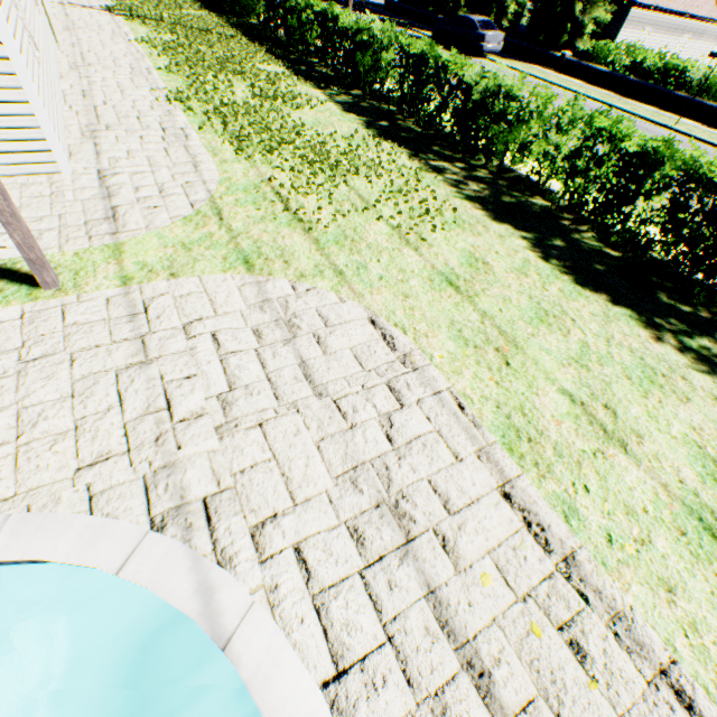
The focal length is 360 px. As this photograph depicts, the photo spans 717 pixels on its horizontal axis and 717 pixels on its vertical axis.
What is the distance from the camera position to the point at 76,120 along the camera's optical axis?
759cm

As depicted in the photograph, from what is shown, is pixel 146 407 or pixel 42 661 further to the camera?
pixel 42 661

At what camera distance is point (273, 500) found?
3.02 m

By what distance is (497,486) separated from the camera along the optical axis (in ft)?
11.1

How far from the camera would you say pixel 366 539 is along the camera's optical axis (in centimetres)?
292

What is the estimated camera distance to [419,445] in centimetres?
355

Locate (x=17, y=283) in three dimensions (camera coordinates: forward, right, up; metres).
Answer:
(4.26, -4.06, 0.89)

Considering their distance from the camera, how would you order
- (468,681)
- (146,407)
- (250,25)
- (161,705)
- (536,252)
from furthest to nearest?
1. (250,25)
2. (536,252)
3. (161,705)
4. (146,407)
5. (468,681)

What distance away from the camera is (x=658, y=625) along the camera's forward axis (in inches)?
110

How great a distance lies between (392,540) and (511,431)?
1.76 m

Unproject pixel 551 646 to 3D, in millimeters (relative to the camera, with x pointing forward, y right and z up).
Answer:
(2605, 1405, -2097)

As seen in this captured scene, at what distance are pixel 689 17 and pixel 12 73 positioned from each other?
3602 cm

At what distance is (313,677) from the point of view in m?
2.32

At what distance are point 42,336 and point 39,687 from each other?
402 cm

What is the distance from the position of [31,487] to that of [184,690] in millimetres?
3348

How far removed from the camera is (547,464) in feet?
11.9

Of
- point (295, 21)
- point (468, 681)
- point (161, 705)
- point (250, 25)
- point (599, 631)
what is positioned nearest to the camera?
point (468, 681)

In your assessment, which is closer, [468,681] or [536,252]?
[468,681]

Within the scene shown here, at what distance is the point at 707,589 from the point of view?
3.02m

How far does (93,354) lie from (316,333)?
2356 millimetres

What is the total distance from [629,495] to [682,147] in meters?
16.7

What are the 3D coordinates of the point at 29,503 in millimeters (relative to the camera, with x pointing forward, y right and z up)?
(2758, -2529, -1116)

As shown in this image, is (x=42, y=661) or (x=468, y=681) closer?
(x=468, y=681)
